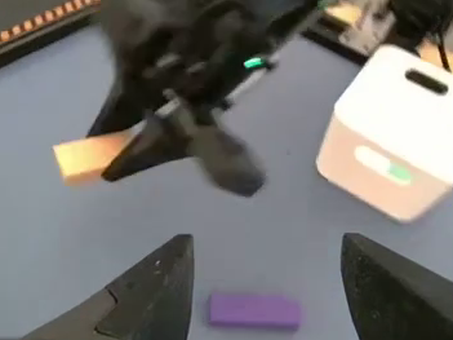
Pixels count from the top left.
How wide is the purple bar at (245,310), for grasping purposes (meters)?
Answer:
0.025 m.
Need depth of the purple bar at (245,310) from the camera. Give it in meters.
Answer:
0.334 m.
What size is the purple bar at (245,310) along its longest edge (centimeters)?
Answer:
7.5 cm.
